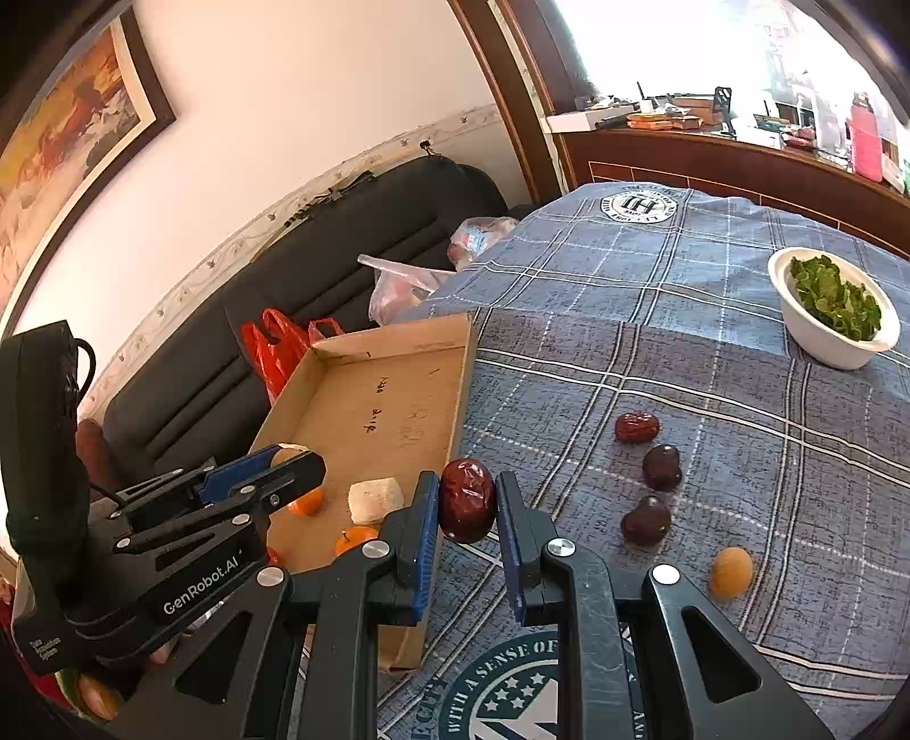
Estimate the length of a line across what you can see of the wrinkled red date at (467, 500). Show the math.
Real size: about 2.9 cm
Edge pixels: (467, 458), (467, 543)
Apparent size = 543 - 458 = 85 px
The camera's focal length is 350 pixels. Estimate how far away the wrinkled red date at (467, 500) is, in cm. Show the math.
Depth = focal length * real size / apparent size = 350 * 2.9 / 85 = 11.9 cm
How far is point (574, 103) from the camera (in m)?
0.82
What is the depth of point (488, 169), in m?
1.29
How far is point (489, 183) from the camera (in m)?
1.16
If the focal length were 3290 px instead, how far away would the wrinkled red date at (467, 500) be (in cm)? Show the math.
Depth = focal length * real size / apparent size = 3290 * 2.9 / 85 = 112.2 cm
